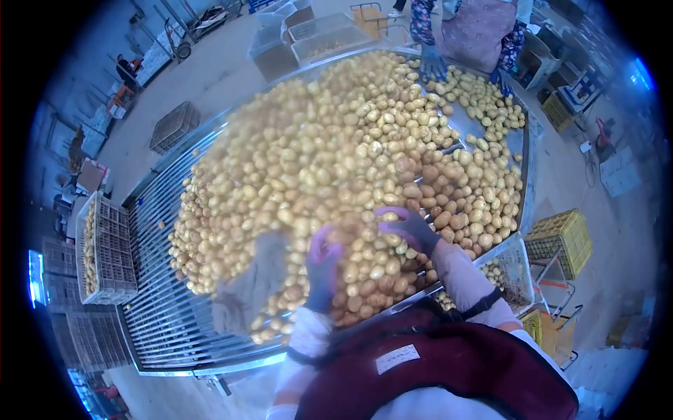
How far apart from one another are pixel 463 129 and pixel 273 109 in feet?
2.20

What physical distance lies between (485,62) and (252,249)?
120.0cm

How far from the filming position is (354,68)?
2.173 ft

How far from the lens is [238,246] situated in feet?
1.98

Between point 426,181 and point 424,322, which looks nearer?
point 424,322

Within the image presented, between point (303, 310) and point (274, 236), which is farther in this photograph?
point (274, 236)

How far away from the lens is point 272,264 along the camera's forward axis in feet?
1.86

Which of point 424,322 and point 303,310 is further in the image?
point 424,322

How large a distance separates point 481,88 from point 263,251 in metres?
1.06

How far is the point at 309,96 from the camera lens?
655 millimetres

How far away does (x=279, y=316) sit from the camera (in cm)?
55.7

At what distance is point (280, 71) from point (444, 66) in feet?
3.59

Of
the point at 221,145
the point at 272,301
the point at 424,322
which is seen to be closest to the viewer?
the point at 424,322

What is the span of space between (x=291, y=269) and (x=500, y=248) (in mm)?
605

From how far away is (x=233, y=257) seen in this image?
1.979 ft

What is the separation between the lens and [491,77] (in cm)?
67.6

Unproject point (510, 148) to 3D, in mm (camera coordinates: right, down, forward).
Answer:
(630, -261, 630)

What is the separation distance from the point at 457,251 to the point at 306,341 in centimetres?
35.0

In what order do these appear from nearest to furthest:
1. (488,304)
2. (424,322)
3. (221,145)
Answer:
(488,304) → (424,322) → (221,145)

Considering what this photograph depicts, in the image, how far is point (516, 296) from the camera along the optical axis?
74.9 cm

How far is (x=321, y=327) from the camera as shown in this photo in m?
0.37

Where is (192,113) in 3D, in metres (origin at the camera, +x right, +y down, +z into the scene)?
(-1.293, -0.842, 1.278)

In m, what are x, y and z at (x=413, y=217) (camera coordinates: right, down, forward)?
(0.144, 0.005, 0.462)
